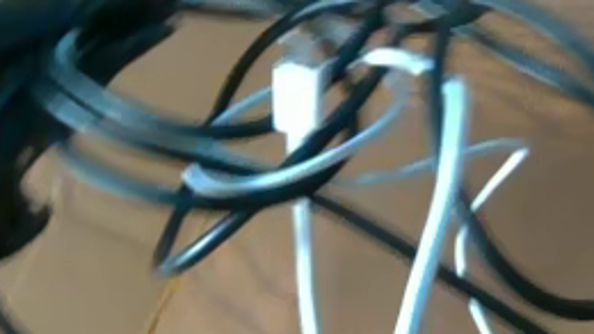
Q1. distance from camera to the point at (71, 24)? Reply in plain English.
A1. 8.6 inches.

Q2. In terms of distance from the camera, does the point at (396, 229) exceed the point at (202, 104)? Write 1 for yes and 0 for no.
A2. 0

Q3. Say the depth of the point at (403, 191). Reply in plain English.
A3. Approximately 22.1 inches.

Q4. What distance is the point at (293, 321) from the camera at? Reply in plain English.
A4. Close to 24.8 inches.

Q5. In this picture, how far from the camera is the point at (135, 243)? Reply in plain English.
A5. Approximately 39.1 inches.

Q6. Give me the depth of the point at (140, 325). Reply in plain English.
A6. Close to 39.7 inches.

